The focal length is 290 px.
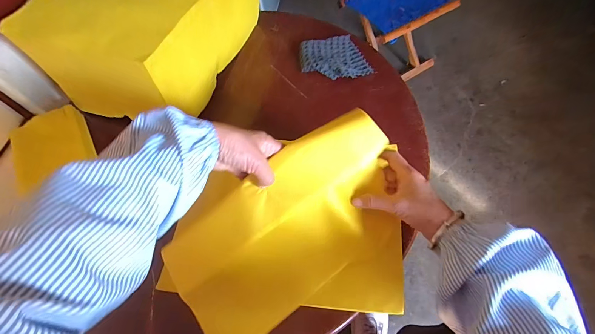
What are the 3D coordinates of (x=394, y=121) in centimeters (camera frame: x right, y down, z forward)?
(18.3, -8.6, 55.2)

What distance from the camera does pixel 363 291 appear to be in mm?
408

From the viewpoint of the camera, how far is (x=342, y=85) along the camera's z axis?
60.5 cm

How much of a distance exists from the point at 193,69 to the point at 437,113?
1.015 meters

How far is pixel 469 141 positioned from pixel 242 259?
1.025 metres

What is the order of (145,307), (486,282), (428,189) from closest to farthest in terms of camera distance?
(486,282) → (428,189) → (145,307)

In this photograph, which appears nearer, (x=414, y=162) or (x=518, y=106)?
(x=414, y=162)

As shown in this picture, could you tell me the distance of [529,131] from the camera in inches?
46.78

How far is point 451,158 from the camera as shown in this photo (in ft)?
3.626

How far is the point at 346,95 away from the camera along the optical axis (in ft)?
1.948

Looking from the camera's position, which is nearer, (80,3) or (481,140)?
(80,3)

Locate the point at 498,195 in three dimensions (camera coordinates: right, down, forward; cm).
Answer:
(66.9, 9.6, 97.9)

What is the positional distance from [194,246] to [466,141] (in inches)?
41.74

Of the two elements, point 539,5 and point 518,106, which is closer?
point 518,106

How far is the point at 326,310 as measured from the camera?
1.366ft

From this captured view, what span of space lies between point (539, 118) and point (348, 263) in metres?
1.193

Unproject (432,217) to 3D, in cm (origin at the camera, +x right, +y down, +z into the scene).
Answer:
(16.3, 6.2, 35.7)

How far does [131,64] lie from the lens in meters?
0.482

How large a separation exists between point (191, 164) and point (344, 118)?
0.643 feet

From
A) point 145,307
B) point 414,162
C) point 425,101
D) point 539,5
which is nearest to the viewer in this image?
point 145,307

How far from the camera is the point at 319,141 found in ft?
1.278

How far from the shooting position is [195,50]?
502 mm

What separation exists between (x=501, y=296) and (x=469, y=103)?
110.6 centimetres
